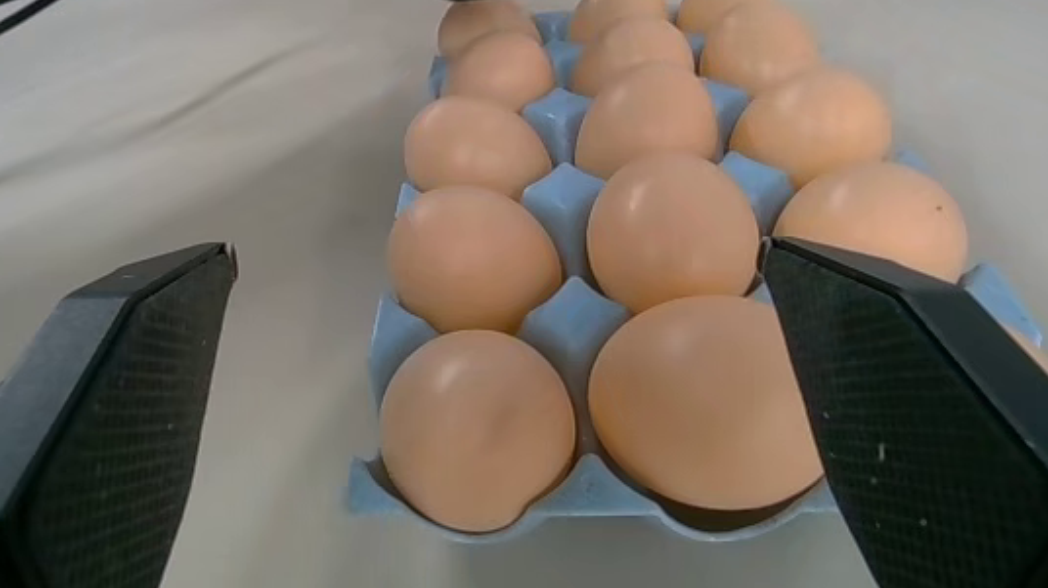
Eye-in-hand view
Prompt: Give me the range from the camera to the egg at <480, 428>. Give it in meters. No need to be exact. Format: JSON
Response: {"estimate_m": 0.15}

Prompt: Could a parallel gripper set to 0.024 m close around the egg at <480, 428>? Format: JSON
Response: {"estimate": false}

